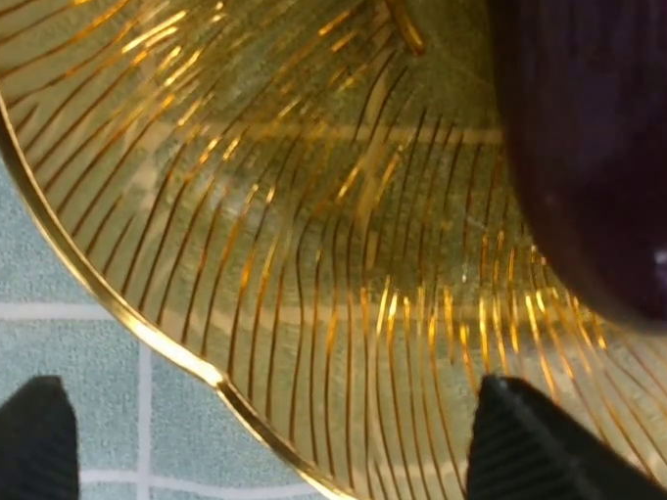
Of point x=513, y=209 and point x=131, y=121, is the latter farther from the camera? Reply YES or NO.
NO
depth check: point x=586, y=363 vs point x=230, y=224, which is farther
point x=586, y=363
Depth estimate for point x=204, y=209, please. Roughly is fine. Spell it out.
seven inches
